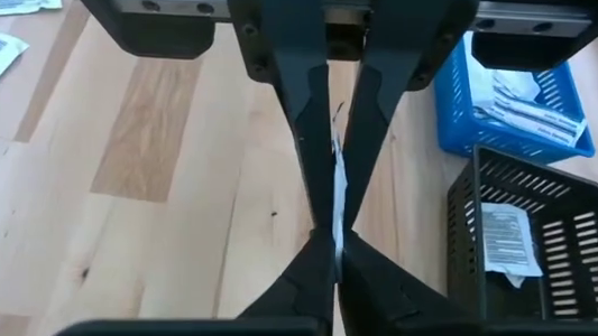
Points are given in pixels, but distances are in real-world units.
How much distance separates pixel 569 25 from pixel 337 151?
91 mm

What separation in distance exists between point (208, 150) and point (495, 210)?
8.68 inches

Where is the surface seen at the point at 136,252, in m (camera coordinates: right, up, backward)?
(-0.096, -0.050, -0.213)

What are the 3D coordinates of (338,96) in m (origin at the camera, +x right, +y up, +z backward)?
(0.033, 0.060, -0.312)

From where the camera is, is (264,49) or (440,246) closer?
(264,49)

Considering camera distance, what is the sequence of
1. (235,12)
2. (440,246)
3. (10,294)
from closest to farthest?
(235,12)
(10,294)
(440,246)

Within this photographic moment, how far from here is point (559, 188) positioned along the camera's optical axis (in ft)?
0.89

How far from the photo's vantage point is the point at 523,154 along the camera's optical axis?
0.29 metres

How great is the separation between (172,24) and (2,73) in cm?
18.4

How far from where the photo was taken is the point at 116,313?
0.641 ft

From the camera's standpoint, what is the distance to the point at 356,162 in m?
0.12

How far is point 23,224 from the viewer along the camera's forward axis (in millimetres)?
204

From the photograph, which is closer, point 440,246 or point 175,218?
point 175,218

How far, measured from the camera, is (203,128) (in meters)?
0.26

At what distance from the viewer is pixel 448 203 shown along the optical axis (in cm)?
28.2

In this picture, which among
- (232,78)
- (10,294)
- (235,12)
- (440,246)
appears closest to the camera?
(235,12)

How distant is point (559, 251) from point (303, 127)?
0.885 feet

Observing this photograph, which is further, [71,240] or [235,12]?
[71,240]

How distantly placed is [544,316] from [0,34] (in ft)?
1.43

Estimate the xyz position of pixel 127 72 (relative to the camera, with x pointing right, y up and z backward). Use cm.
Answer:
(-12.6, 7.0, -26.8)

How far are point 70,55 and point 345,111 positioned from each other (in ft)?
0.69

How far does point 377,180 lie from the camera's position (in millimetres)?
281

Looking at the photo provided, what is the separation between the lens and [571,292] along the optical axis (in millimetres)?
254
